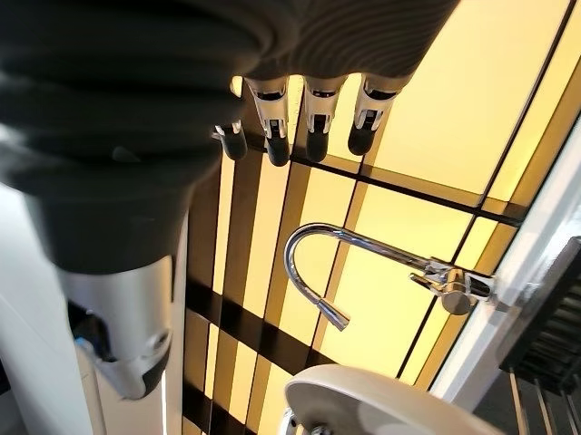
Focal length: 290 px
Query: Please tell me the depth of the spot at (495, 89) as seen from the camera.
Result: 492 millimeters.
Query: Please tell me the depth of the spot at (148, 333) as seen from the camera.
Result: 75 millimeters.
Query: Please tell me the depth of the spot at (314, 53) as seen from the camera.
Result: 78 millimeters.
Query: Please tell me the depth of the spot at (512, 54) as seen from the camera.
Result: 467 millimeters.
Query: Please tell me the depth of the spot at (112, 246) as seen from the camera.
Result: 60 millimeters.
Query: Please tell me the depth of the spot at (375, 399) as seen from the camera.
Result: 194 millimeters.
